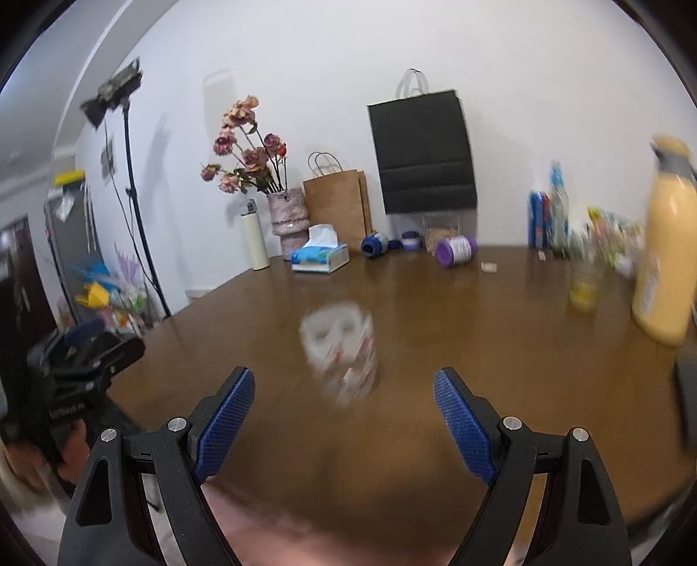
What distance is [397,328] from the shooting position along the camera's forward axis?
399mm

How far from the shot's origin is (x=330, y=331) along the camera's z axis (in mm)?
251

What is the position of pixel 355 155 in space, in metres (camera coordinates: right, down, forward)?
(0.037, -0.452, 0.778)

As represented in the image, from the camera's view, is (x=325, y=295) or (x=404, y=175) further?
(x=404, y=175)

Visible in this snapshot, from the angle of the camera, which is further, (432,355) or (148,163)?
(148,163)

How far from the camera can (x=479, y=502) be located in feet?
0.455

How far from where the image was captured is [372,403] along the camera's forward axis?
0.269 metres

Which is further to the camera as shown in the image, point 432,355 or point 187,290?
point 187,290

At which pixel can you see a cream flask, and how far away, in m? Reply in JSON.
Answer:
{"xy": [256, 240], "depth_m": 0.841}

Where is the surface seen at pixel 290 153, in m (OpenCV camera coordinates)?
(-0.191, -0.508, 0.849)

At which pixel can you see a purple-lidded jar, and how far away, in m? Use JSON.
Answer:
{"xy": [455, 250], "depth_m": 0.578}

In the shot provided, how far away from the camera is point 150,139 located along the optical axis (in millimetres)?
1058

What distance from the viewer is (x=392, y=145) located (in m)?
0.624

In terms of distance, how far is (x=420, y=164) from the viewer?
24.19 inches

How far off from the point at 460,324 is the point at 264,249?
69.3cm

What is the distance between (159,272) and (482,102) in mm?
1927

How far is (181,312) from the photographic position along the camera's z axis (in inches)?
24.53

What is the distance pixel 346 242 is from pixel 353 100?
1.571 feet

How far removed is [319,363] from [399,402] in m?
0.095

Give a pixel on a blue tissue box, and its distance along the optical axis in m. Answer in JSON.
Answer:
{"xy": [321, 257], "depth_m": 0.693}
